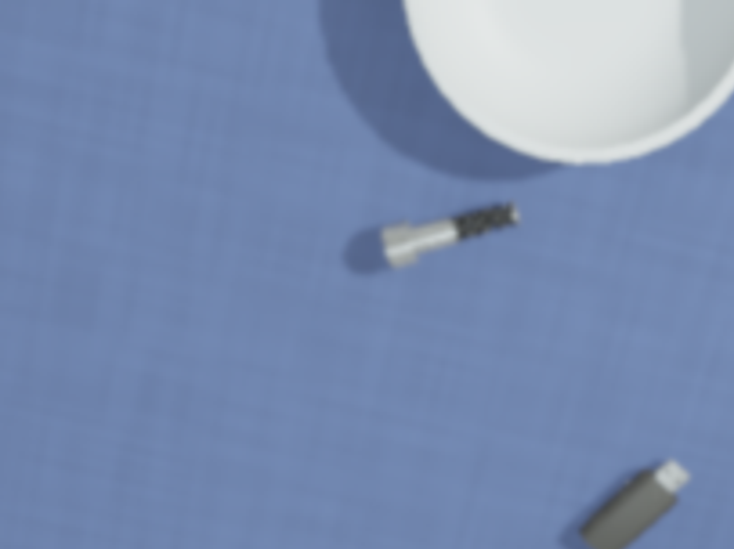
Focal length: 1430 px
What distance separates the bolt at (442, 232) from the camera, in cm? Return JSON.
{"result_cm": 38.1}

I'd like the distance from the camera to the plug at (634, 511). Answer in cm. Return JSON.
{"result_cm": 39.9}

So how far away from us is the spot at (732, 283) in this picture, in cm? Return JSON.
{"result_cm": 38.8}

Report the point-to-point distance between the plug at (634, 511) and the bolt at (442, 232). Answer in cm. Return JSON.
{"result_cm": 9.8}

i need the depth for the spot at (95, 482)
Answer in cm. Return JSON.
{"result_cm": 42.1}

